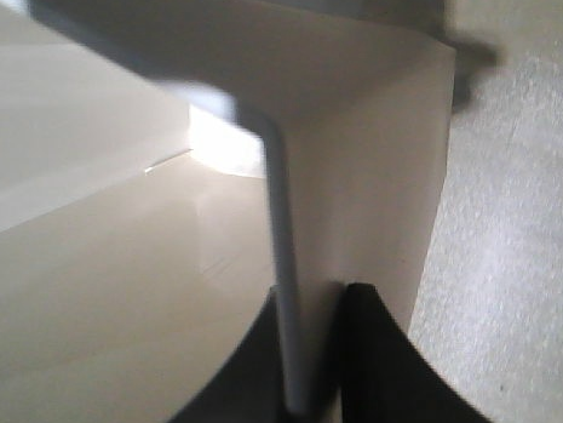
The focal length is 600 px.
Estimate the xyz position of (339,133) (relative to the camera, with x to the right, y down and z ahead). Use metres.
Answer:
(0.009, -0.012, 0.089)

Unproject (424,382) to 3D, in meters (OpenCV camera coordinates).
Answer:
(0.019, 0.023, 0.082)

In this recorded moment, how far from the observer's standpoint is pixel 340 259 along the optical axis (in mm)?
106

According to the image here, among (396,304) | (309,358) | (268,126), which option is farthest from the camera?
(396,304)

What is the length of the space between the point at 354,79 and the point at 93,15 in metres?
0.04

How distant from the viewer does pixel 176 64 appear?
0.259ft

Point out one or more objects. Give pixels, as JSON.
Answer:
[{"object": "trash bin", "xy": [115, 270]}]

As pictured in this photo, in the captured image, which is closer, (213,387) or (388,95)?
(213,387)

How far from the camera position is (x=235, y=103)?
72mm

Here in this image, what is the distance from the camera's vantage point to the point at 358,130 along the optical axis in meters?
0.10

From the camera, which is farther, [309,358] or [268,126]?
[309,358]

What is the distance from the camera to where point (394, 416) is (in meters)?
0.07

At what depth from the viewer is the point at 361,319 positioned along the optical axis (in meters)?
0.10

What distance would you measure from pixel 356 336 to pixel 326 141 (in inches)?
1.27

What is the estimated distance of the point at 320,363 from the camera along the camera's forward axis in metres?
0.10

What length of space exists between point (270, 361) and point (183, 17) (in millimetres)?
58

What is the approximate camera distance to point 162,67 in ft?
0.25

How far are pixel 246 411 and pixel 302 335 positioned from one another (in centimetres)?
2.0
